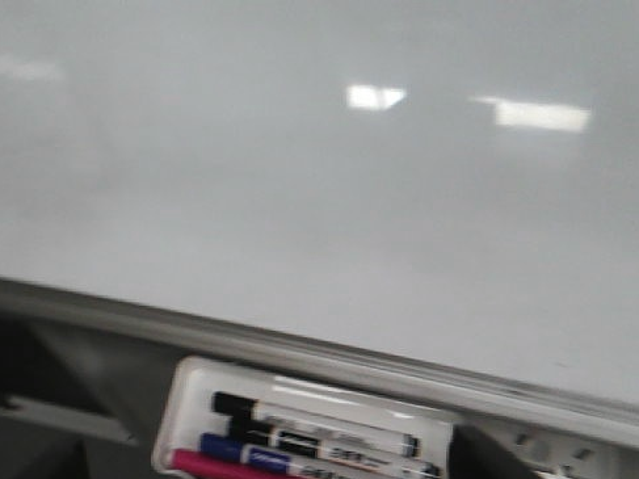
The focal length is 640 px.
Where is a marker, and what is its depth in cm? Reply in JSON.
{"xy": [403, 445], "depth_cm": 42.5}
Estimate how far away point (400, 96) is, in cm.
24.9
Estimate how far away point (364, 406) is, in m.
0.438
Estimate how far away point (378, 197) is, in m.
0.266
